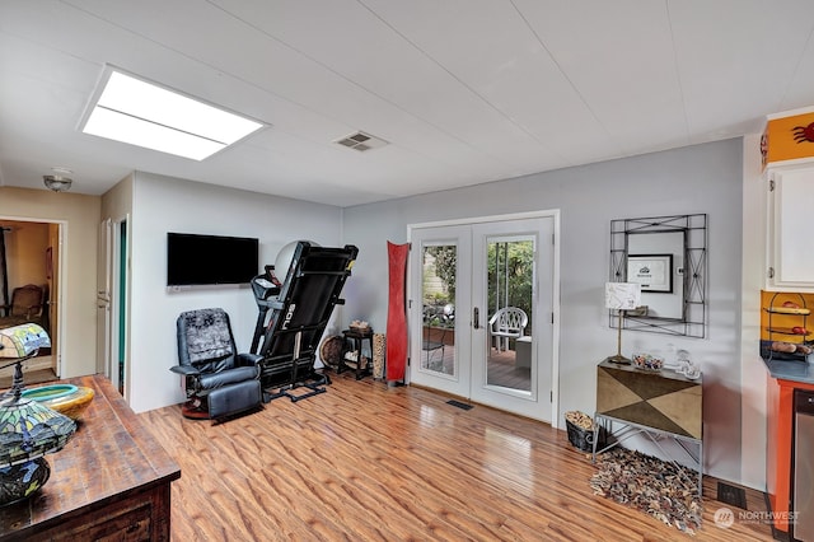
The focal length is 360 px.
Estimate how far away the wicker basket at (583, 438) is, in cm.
304.1
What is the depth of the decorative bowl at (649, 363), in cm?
276.6
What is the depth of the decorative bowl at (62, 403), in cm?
157.4
